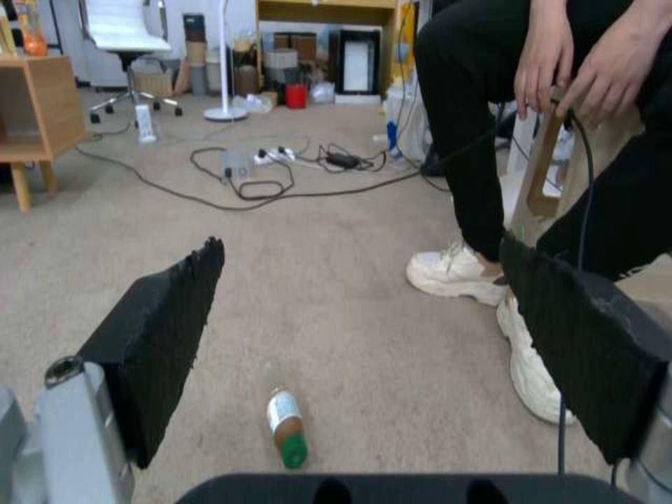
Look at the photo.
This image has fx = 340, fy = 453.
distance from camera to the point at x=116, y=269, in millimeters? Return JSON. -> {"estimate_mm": 953}
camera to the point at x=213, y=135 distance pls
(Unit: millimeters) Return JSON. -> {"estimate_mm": 2197}
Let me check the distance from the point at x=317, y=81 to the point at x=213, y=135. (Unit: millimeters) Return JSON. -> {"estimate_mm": 1679}
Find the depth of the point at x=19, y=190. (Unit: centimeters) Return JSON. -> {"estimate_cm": 121.4}
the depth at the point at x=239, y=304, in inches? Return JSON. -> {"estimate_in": 33.4}
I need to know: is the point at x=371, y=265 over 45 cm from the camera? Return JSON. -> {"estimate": true}
